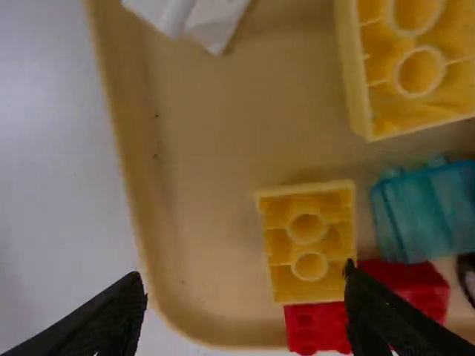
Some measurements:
left-right and up-down from the gripper's centerline to the larger yellow block at (x=415, y=70) (millimeters; count right and down as positive): (48, -65)
the small yellow block at (x=311, y=245) ahead of fingertips along the gripper's axis (millimeters): 14
gap fingertips the translucent teal block at (x=423, y=211) (millimeters): 70
